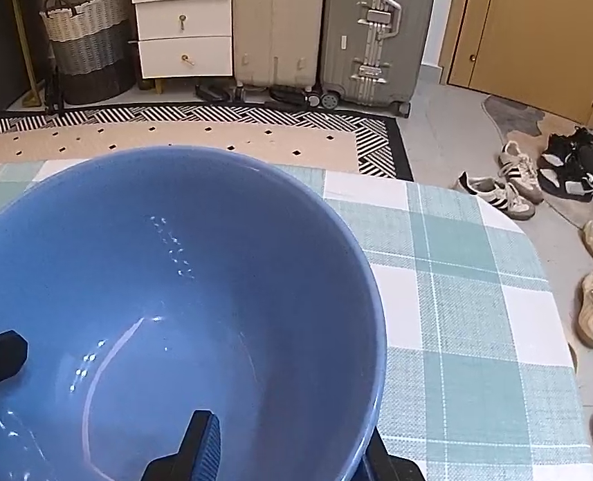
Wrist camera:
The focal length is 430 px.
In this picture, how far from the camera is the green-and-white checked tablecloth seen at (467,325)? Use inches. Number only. 12.4
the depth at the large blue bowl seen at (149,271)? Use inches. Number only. 7.5
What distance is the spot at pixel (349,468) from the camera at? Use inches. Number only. 3.6
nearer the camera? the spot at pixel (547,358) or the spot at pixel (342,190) spot at pixel (547,358)
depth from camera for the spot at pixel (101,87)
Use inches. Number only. 66.0
